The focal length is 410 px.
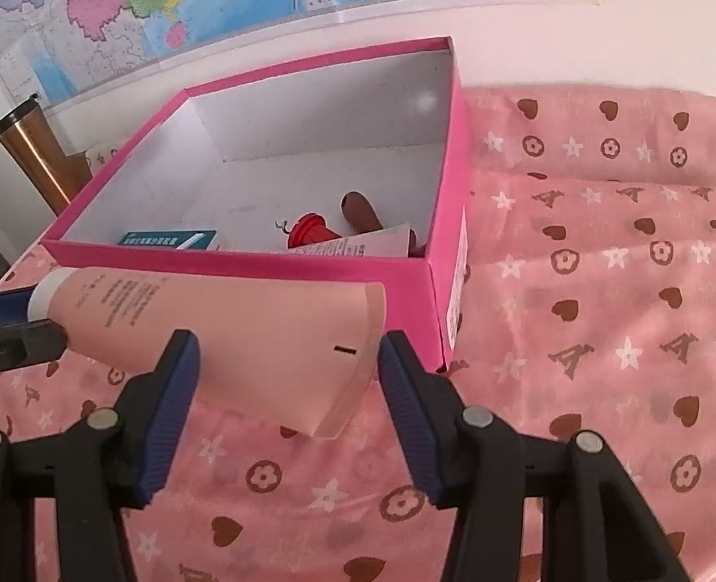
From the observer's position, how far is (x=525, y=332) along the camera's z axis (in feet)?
0.752

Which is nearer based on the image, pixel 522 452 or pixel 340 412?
pixel 522 452

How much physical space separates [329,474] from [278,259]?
0.120 metres

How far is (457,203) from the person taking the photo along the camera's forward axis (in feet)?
0.708

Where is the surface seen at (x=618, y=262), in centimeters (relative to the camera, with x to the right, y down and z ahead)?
(18.0, -1.3, 23.7)

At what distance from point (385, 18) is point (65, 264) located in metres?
0.347

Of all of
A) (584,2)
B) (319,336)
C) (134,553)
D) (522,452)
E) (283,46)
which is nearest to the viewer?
(522,452)

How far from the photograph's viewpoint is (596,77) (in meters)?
0.286

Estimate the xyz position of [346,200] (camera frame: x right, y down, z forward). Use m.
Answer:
(-0.009, -0.071, 0.314)

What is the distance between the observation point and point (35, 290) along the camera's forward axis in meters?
0.154

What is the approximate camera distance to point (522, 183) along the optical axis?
0.316 metres

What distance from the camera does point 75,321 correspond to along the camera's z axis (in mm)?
140

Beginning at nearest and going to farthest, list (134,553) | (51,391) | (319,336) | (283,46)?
(319,336), (134,553), (51,391), (283,46)

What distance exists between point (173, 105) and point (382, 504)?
405 mm

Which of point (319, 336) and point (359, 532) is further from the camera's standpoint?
point (359, 532)

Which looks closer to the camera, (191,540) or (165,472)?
(165,472)

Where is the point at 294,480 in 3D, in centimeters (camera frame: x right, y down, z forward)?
(-3.0, 10.5, 20.4)

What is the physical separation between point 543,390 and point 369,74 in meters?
0.286

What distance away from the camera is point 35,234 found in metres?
0.984

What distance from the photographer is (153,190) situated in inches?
13.95

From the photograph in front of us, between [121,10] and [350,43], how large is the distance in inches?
11.64

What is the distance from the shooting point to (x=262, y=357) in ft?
0.390

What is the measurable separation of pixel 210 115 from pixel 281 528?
0.403 metres
